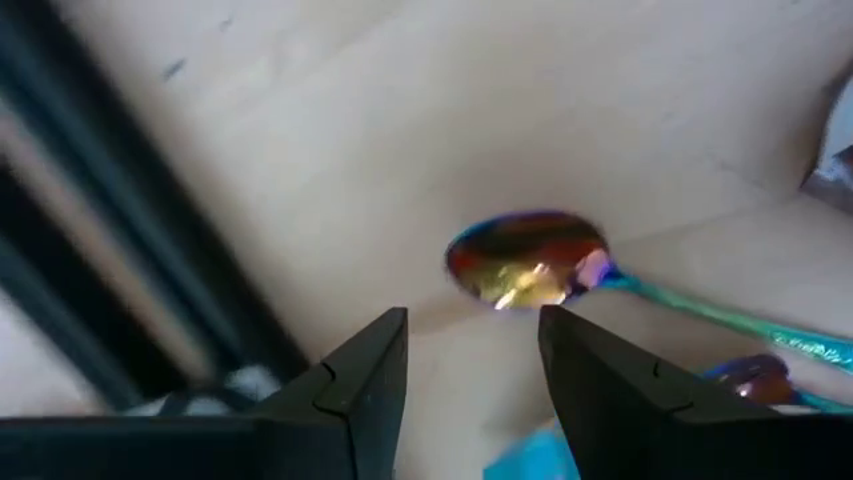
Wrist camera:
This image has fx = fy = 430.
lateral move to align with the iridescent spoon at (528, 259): right by 17 mm
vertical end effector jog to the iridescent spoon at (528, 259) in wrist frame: up by 11 mm
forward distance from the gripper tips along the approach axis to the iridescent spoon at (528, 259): 14 mm
